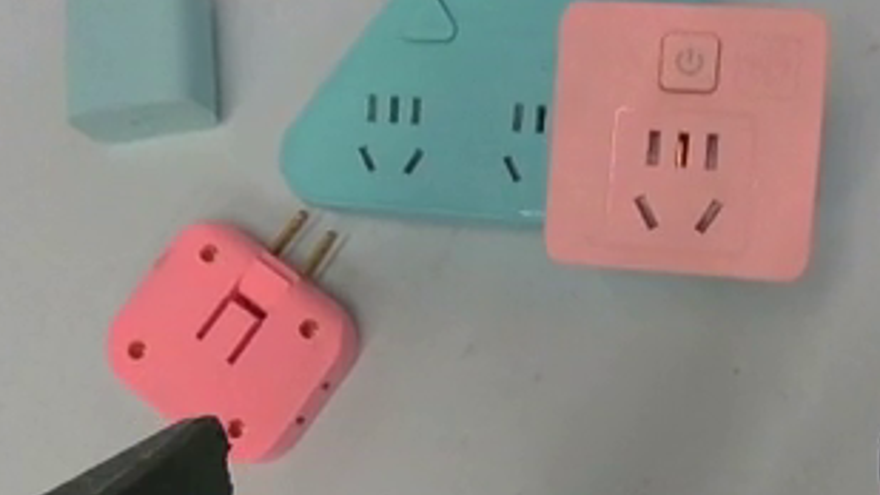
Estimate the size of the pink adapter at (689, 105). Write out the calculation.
True size ≈ 5.7 cm
Opposite edges: (676, 271), (698, 7)
Size in the image = √((698 − 676)² + (271 − 7)²) = 265 px
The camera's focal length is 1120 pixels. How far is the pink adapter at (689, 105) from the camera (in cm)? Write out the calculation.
Distance from the camera = focal length × true size / size in the image = 1120 × 5.7 / 265 = 24.1 cm
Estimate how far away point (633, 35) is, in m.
0.243
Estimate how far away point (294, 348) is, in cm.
32.5
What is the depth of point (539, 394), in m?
0.329
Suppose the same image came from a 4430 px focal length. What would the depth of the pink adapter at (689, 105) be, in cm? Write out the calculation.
Distance from the camera = focal length × true size / size in the image = 4430 × 5.7 / 265 = 95.3 cm
